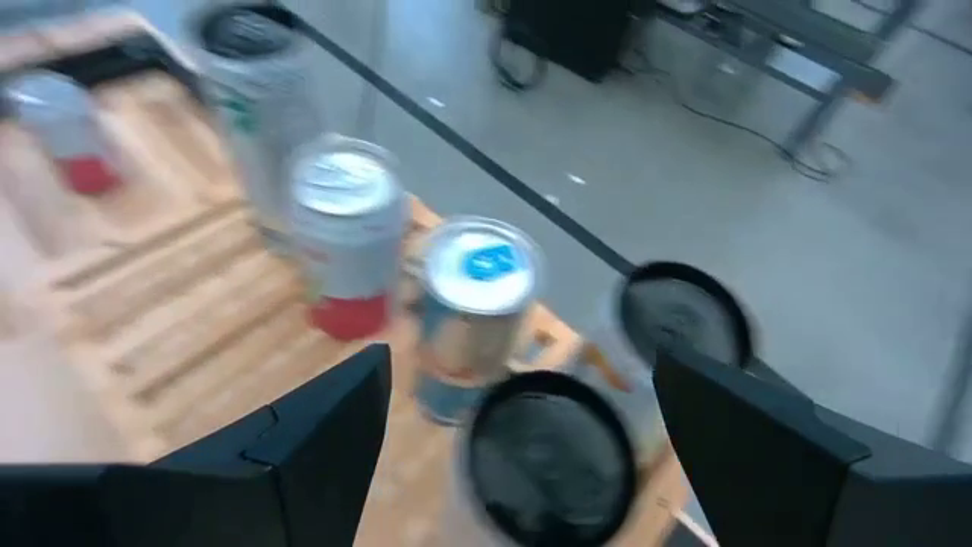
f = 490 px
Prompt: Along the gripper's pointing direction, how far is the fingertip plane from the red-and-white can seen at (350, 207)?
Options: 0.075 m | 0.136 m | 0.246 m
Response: 0.136 m

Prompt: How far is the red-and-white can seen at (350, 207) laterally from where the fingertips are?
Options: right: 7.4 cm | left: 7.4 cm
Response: left: 7.4 cm

